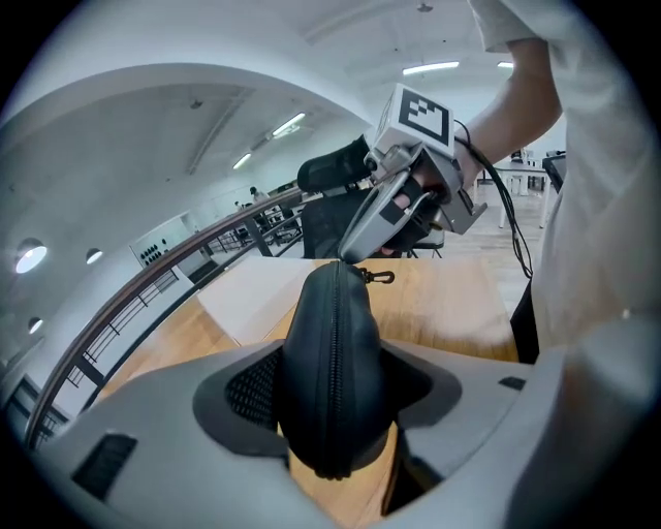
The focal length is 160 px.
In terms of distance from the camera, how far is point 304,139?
3865 millimetres

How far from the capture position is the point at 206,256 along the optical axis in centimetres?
474.8

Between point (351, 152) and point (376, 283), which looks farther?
point (351, 152)

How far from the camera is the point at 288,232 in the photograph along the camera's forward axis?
3.531 metres

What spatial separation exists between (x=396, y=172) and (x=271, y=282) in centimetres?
31.9

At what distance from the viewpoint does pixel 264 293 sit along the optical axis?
1.023 feet

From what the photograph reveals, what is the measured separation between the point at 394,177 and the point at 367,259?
296 mm

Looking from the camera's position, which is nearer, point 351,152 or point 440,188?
point 440,188

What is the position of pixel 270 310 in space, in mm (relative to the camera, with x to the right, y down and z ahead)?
(-116, 93, 291)

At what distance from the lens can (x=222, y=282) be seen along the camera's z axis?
433mm

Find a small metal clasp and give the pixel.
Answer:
(379, 276)

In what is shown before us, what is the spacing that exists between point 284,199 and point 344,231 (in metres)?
0.800

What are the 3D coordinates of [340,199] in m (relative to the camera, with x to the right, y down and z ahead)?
(0.049, -0.269, 0.632)

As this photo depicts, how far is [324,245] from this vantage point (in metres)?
0.724

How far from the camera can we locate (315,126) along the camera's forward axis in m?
3.566

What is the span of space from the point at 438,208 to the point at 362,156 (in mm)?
443

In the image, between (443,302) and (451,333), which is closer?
(451,333)

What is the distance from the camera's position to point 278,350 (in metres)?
0.095

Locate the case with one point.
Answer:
(332, 332)
